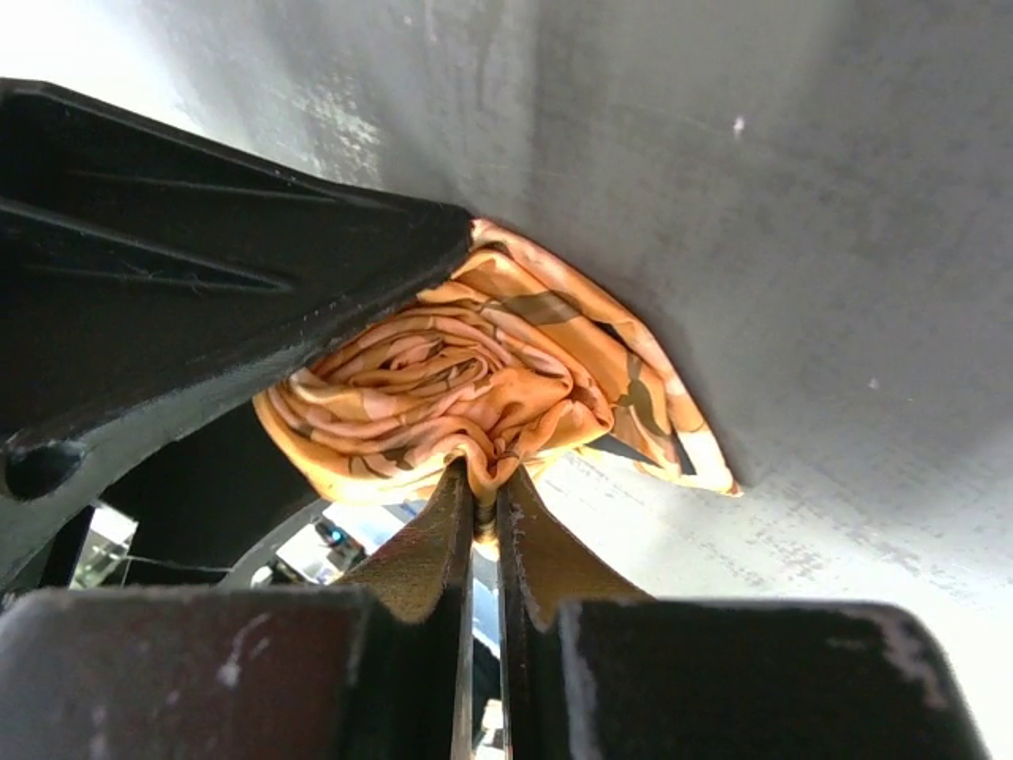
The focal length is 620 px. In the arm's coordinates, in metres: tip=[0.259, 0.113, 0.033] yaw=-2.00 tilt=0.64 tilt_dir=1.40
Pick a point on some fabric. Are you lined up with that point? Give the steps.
Fabric: at (515, 363)
Spot straight below the gripper: (552, 391)
Gap right in the image: about -0.003 m
Gap up in the image: about 0.027 m
Image right, in the arm's axes = (cos(yaw), sin(yaw)) = (cos(-2.00), sin(-2.00)) = (-0.416, -0.909)
Image up, in the arm's axes = (-sin(yaw), cos(yaw)) = (0.909, -0.416)
Move = gap right * image right + gap up * image up = -0.003 * (-0.416, -0.909) + 0.027 * (0.909, -0.416) = (0.026, -0.009) m
New position = tip + move = (0.259, 0.113) + (0.026, -0.009) = (0.285, 0.104) m
Length of the move = sqrt(0.026^2 + (-0.009)^2) = 0.028 m
Lined up (within 0.02 m)? 0.028 >= 0.02, so no
